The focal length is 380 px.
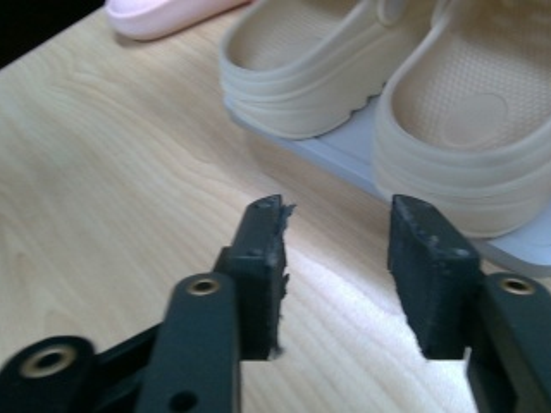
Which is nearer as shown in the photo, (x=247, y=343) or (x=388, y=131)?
(x=247, y=343)

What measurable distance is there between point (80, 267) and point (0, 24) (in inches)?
14.92

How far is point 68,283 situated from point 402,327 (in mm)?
196

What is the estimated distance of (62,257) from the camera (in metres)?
0.25

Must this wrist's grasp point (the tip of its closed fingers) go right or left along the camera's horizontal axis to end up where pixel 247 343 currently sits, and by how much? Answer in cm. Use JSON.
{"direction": "left", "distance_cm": 2.4}

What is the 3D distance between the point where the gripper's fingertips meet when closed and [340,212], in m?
0.10

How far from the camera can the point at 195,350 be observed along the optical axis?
0.189 ft

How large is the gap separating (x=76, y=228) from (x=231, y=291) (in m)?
0.23

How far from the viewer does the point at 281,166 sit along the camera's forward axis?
9.50 inches

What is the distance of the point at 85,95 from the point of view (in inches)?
13.87

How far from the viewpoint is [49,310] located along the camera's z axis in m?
0.23

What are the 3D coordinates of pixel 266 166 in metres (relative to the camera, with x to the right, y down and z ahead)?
(-0.006, -0.026, 0.245)

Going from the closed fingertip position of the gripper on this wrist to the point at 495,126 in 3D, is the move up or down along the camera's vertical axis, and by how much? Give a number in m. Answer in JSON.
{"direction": "up", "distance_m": 0.044}

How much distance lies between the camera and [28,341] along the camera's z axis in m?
0.22

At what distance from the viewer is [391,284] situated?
17.9 cm

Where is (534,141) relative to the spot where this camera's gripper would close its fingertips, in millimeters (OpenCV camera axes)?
(76, -30, 17)

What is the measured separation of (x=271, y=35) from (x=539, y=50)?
0.15 meters

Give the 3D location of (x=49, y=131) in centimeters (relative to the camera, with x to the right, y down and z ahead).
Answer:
(-19.2, -6.4, 33.5)

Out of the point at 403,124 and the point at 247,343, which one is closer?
the point at 247,343

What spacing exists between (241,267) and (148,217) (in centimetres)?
18.8

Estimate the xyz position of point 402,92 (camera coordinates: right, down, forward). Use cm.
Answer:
(5.8, -5.3, 16.7)

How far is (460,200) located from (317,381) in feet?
0.33

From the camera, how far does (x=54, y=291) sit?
236 millimetres

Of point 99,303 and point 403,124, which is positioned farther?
point 99,303

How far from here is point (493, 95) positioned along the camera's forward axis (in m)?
0.17

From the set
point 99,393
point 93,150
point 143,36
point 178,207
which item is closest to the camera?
point 99,393

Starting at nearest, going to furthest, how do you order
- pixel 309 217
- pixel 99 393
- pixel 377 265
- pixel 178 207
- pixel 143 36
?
pixel 99 393, pixel 377 265, pixel 309 217, pixel 178 207, pixel 143 36
